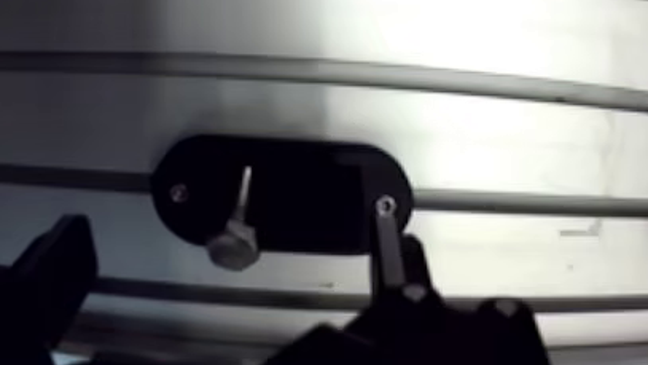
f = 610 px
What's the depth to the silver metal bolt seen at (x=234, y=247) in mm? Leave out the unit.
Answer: 200
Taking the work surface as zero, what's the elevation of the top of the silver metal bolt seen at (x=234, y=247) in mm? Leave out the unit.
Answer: 52
